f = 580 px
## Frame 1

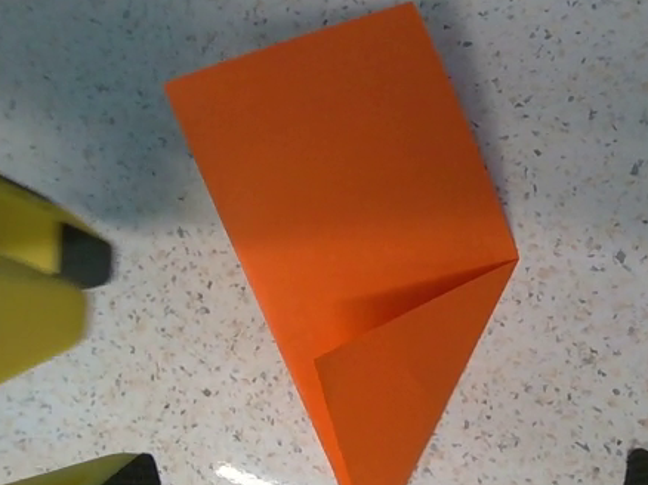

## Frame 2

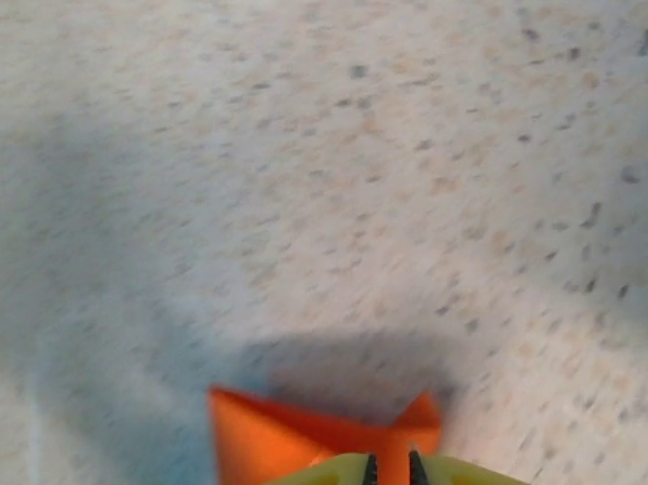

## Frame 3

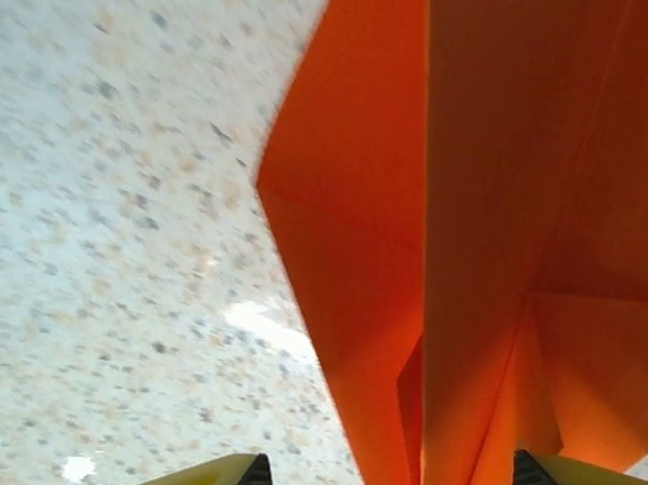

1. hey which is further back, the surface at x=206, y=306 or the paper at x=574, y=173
The surface at x=206, y=306.
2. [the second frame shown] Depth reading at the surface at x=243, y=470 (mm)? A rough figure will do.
~169 mm.
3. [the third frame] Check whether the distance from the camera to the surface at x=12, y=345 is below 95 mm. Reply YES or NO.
NO.
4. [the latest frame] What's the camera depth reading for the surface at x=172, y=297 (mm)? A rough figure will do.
~170 mm.
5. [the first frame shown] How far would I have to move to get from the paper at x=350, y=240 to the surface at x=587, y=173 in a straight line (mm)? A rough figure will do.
~90 mm.
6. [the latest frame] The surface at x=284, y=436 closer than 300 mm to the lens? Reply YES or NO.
YES.
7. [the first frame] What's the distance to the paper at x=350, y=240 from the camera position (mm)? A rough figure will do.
~210 mm.
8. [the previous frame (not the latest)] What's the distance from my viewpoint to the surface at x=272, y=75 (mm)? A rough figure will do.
~177 mm.
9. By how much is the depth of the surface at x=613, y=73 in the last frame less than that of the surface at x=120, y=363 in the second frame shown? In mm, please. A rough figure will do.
147 mm.
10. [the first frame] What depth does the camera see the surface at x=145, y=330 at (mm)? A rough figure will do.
~281 mm.
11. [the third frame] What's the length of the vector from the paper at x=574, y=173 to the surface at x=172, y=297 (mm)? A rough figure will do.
~116 mm.
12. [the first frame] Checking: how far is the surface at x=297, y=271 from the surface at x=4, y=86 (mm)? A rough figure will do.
~231 mm.
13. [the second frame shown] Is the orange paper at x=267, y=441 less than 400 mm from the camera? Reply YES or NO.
YES.
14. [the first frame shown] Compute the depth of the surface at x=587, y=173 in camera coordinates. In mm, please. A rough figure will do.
~202 mm.
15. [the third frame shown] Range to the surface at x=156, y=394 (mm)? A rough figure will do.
~179 mm.
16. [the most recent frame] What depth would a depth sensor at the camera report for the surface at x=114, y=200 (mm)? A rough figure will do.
~174 mm.
